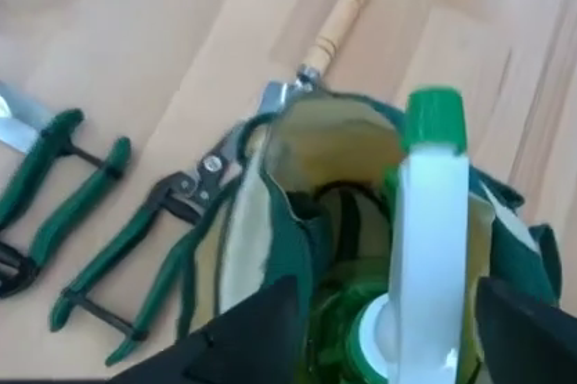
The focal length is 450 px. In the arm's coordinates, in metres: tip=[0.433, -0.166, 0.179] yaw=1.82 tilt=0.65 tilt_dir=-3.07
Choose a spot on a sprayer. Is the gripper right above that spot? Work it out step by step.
Sprayer: pixel (421, 296)
Where the gripper would land: (385, 295)
Offset right in the picture ~ 0.007 m
Offset up in the picture ~ -0.001 m
Picture right, in the arm's axes = (cos(yaw), sin(yaw)) = (cos(1.82), sin(1.82)) = (-0.247, 0.969)
Picture up, in the arm's axes = (-sin(yaw), cos(yaw)) = (-0.969, -0.247)
Move = offset right * picture right + offset up * picture up = 0.007 * (-0.247, 0.969) + (-0.001) * (-0.969, -0.247) = (-0.001, 0.007) m
New position = tip + move = (0.433, -0.166) + (-0.001, 0.007) = (0.432, -0.159) m
Length of the move = sqrt((-0.001)**2 + 0.007**2) = 0.007 m
Lined up (within 0.02 m)? 0.007 < 0.02, so yes
